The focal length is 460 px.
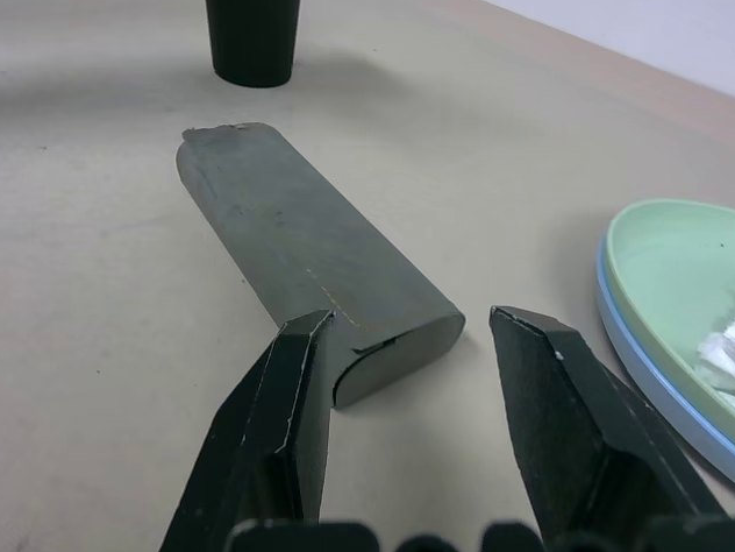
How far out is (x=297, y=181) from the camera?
0.695 ft

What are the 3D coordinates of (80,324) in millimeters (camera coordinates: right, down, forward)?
(-105, 18, 164)

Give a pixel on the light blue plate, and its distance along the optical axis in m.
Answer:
[649, 375], 0.165 m

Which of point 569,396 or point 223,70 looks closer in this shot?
point 569,396

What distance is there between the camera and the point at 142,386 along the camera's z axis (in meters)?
0.150

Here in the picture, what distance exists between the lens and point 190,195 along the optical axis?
219 millimetres

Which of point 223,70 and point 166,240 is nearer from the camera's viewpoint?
point 166,240

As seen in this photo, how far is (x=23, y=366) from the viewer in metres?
0.149

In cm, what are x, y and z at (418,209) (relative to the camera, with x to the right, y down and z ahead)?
(2.7, -3.7, 25.0)

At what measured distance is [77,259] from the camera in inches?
7.33

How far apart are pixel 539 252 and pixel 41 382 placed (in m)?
0.222

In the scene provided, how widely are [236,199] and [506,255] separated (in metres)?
0.134

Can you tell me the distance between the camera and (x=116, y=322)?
6.58 inches

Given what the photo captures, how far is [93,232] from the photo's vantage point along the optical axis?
19.9cm

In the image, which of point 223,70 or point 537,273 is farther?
point 223,70

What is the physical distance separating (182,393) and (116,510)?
1.53 inches

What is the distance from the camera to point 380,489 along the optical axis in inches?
5.24
